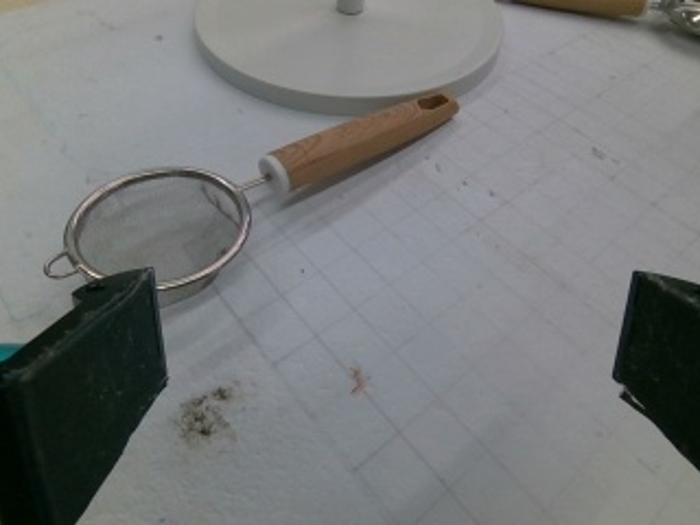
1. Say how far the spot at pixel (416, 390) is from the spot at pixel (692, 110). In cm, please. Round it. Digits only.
26
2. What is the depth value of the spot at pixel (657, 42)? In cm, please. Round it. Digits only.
34
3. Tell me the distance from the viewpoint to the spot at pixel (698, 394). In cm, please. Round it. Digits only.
8
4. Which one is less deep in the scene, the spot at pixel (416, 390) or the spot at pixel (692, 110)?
spot at pixel (416, 390)
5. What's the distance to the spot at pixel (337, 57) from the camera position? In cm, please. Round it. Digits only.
29
